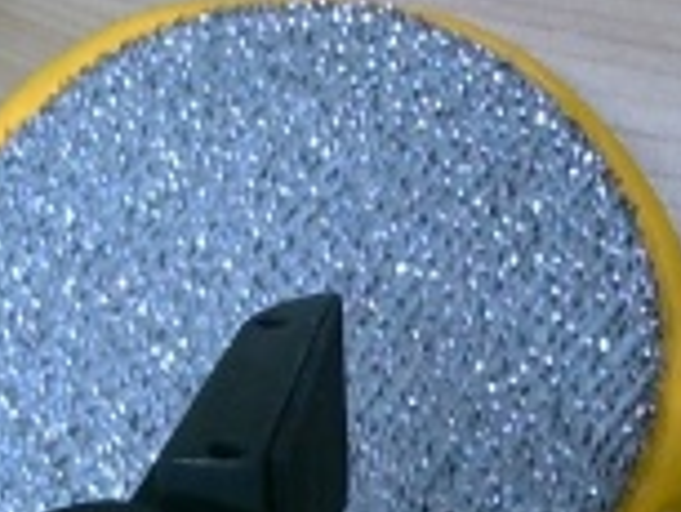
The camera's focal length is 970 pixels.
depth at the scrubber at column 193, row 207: 0.142 m
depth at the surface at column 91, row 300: 0.142 m
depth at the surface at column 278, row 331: 0.096 m
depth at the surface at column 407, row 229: 0.134 m
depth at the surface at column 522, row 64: 0.142 m
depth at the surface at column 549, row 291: 0.126 m
